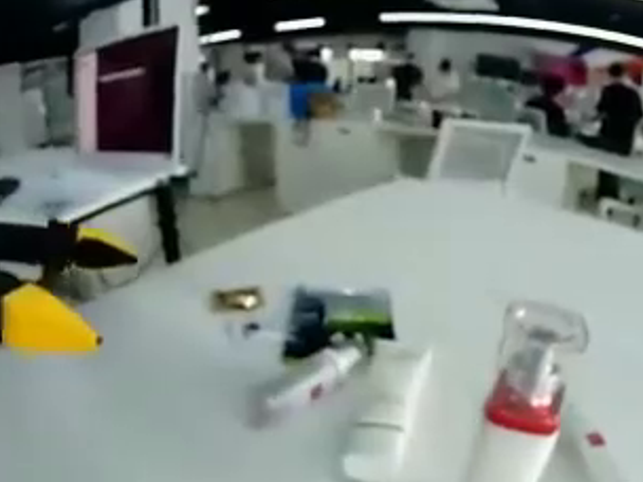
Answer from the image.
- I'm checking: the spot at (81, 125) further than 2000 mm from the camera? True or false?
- False
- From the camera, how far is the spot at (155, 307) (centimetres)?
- ~53.9 cm
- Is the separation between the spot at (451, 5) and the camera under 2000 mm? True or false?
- False
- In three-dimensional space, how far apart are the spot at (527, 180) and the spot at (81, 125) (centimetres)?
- ~213.7 cm
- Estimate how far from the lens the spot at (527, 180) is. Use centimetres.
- ~223.6 cm
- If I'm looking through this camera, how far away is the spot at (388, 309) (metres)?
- ~0.515 m
